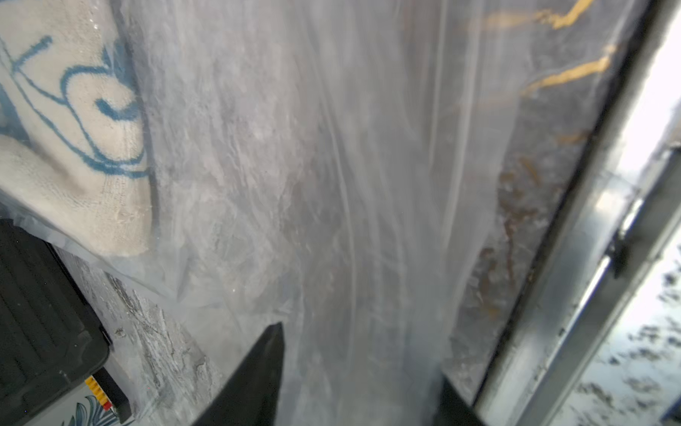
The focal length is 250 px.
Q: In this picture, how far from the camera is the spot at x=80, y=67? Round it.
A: 13 cm.
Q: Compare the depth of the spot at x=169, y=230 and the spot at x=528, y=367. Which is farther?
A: The spot at x=169, y=230.
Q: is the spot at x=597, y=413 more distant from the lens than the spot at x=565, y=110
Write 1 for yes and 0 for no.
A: 1
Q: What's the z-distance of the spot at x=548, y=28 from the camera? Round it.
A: 6 cm.
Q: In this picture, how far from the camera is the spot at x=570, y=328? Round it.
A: 8 cm.
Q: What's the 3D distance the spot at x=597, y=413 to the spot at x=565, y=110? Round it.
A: 9 cm.
